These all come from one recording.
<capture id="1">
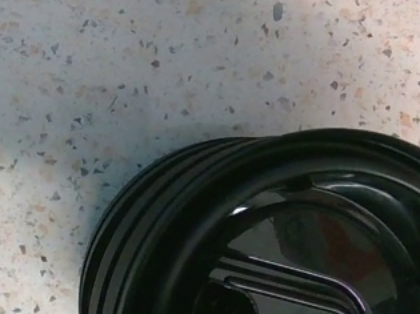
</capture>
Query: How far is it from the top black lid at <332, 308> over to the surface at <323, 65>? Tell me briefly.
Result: I get 3.3 inches.
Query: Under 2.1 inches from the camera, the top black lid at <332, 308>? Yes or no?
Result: no
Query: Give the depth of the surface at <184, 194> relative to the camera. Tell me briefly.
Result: Roughly 3.7 inches from the viewpoint.
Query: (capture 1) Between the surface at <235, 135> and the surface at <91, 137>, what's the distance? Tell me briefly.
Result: Roughly 1.8 inches in a straight line.
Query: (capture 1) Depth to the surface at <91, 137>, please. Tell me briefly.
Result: It's roughly 6.2 inches from the lens.
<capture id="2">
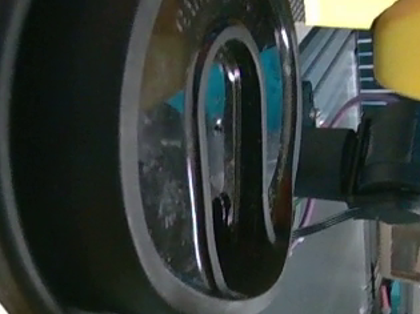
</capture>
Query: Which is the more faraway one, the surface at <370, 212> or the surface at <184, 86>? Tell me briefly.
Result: The surface at <370, 212> sits farther back.
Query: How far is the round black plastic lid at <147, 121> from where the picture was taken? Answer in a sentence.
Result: The round black plastic lid at <147, 121> sits about 2.9 inches away.
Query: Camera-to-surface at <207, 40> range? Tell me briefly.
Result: 3.5 inches or so.
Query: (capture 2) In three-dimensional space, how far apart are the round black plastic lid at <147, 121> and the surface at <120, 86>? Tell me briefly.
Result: roughly 0.4 inches
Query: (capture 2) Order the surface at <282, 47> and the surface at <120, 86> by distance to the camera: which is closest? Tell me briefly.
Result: The nearer one is the surface at <120, 86>.
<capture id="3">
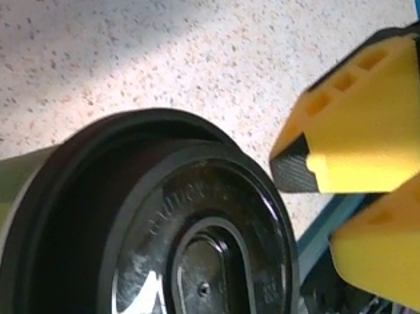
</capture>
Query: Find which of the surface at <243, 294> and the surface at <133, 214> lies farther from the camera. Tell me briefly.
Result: It would be the surface at <243, 294>.
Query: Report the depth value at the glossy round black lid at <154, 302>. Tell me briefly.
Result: Roughly 4.3 inches from the viewpoint.
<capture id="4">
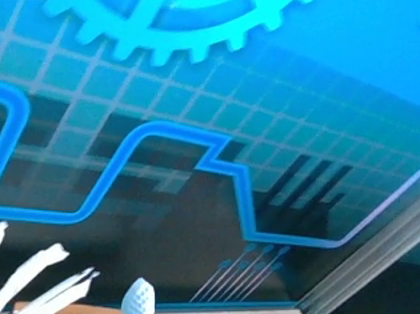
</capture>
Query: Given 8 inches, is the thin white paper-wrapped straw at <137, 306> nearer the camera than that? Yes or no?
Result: yes
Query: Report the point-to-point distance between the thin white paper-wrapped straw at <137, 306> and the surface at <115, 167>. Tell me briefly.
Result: Just about 16.6 inches.
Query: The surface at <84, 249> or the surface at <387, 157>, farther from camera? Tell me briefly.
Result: That would be the surface at <387, 157>.
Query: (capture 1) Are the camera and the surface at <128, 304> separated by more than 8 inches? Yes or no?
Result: no
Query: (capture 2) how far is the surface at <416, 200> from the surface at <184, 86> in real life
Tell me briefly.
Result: Around 13.8 inches.
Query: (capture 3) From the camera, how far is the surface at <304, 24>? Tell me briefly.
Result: Looks like 16.5 inches.
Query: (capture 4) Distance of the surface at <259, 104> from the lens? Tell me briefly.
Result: 21.2 inches.
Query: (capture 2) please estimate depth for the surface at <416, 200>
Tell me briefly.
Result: 15.5 inches, roughly.
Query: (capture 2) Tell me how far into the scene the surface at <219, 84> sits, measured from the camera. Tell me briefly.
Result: The surface at <219, 84> sits about 3.8 inches away.
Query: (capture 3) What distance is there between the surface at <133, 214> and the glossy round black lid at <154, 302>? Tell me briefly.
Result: Close to 0.8 inches.
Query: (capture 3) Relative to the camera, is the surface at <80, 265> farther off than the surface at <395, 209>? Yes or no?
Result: no
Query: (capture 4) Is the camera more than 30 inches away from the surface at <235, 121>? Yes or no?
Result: no
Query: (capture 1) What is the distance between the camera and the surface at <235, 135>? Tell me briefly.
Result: 6.6 inches or so.
